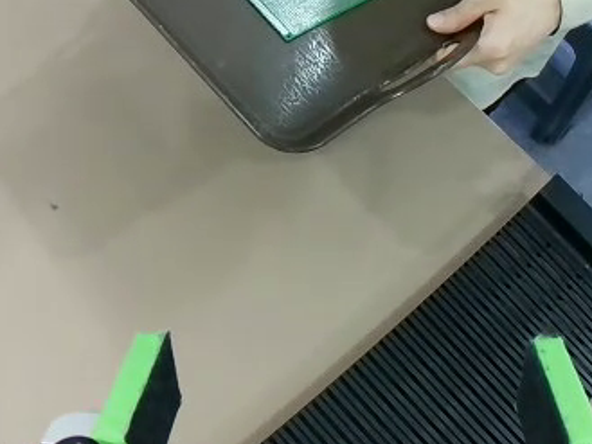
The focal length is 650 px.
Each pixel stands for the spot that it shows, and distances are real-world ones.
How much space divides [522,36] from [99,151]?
0.415 metres

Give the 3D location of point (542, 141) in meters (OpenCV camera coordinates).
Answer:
(0.667, -0.214, 1.666)

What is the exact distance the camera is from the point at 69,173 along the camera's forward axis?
2.045ft

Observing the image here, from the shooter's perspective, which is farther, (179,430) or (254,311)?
(254,311)

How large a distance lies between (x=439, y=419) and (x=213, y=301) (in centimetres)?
22.9

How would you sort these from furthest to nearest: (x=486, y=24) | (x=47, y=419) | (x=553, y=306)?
1. (x=553, y=306)
2. (x=47, y=419)
3. (x=486, y=24)

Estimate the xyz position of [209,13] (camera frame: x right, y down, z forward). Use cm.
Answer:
(-7.0, -16.5, 49.7)

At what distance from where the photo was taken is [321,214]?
24.52 inches

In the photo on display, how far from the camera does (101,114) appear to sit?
0.648 metres

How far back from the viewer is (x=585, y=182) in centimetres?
163.8

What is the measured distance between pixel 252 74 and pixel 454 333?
0.291m

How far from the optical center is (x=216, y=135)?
25.47 inches

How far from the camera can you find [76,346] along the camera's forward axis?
0.566 m

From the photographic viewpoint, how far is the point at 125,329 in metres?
0.574

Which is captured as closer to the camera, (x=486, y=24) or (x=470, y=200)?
(x=486, y=24)

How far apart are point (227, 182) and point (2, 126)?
252 mm

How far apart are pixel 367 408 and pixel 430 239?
0.176 metres

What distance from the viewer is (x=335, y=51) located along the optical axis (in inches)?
19.53

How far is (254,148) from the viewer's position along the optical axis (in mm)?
644

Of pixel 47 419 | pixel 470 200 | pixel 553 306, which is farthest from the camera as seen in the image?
pixel 470 200

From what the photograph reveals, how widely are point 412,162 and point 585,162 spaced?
122.0 cm

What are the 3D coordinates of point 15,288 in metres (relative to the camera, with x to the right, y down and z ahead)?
(-0.267, 0.067, 0.580)

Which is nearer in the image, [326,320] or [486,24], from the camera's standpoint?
[486,24]
